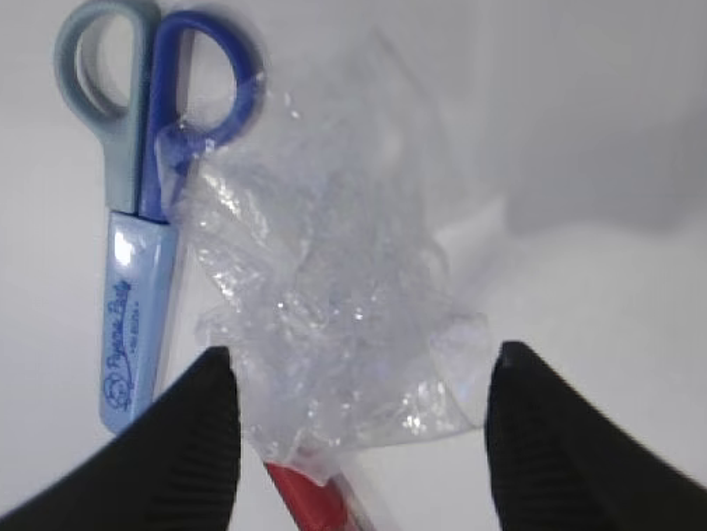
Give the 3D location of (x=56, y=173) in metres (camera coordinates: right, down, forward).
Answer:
(-0.084, -0.026, 0.196)

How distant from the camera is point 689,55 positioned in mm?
142

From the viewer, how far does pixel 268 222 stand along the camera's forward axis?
18.1 centimetres

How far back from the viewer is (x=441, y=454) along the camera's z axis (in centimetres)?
18.7

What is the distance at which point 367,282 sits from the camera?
178 mm

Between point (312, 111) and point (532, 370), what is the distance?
9.2 centimetres

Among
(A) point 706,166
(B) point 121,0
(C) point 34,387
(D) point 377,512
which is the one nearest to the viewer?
(A) point 706,166

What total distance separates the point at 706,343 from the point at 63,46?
174 mm

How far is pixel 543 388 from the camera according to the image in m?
0.099

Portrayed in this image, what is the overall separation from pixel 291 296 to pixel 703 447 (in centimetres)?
10.7

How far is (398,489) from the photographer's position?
0.194 meters

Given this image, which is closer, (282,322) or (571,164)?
(571,164)

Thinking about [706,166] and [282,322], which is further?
[282,322]

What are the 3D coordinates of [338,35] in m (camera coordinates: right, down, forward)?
(-0.004, -0.055, 0.162)

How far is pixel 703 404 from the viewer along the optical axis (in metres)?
0.163

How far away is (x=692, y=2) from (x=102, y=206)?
0.156 metres

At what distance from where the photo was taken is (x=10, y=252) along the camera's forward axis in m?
0.209
